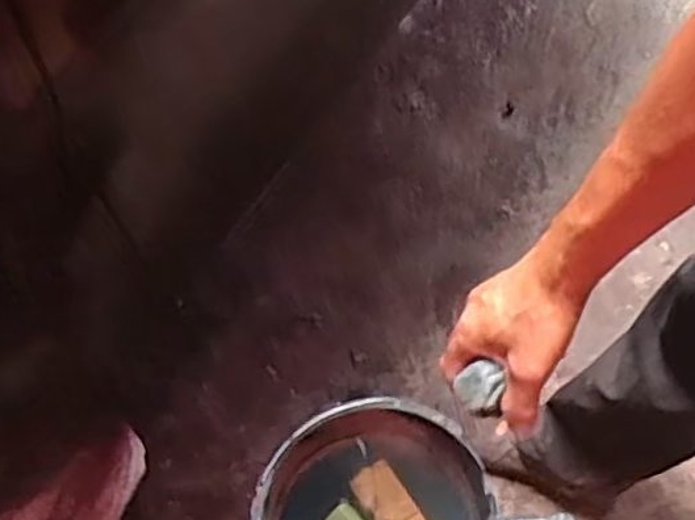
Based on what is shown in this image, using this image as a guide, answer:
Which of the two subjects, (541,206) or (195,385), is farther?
(541,206)

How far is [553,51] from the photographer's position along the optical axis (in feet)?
4.641

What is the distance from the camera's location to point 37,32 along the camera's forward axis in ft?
2.576

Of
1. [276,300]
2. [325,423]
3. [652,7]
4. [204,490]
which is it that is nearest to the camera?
[325,423]

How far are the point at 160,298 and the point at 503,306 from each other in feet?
2.219

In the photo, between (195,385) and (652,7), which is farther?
(652,7)

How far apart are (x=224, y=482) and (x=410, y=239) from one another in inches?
18.23

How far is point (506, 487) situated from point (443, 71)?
0.726 metres

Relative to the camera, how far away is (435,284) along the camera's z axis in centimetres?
120.4

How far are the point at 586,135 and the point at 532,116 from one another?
9.7 cm

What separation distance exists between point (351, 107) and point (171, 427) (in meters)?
0.527

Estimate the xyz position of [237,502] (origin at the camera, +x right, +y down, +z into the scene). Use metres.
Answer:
(-0.146, 0.321, 1.022)

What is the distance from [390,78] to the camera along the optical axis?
1.387 meters

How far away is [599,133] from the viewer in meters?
1.334

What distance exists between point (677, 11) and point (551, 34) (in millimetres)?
237

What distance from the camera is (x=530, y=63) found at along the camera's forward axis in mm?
1409

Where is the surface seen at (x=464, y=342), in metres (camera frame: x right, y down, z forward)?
(0.085, 0.060, 0.570)

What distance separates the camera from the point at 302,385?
1108 millimetres

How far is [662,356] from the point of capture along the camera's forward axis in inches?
29.21

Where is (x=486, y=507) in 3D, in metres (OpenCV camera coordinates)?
(0.163, 0.289, 0.906)

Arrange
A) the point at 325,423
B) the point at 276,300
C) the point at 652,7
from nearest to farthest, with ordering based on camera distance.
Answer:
1. the point at 325,423
2. the point at 276,300
3. the point at 652,7

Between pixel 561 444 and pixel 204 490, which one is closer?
pixel 561 444

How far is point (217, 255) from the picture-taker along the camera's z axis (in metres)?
1.134
